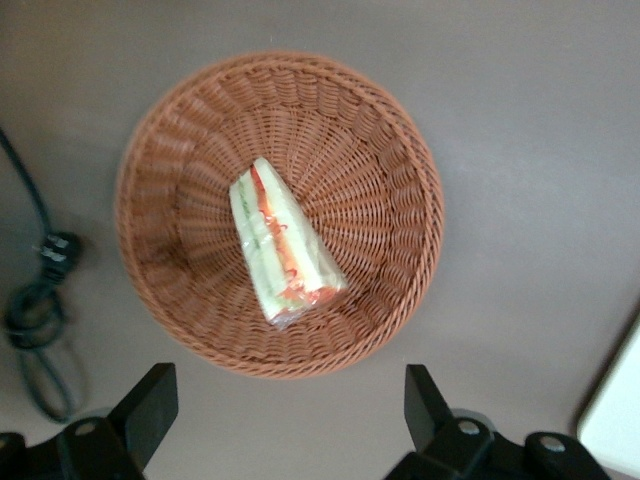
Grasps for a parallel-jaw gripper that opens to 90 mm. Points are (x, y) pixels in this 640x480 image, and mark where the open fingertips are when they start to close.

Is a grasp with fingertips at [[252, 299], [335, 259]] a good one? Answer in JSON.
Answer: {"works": true}

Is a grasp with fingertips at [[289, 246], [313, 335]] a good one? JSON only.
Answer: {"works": false, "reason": "slips"}

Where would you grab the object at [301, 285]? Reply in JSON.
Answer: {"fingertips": [[237, 283], [315, 222]]}

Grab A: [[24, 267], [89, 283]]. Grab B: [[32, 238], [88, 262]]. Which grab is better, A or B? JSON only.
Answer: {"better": "B", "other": "slips"}

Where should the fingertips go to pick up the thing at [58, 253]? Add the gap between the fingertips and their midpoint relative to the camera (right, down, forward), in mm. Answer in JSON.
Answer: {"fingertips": [[34, 247], [83, 263]], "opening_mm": 53, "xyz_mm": [-271, 10, 397]}

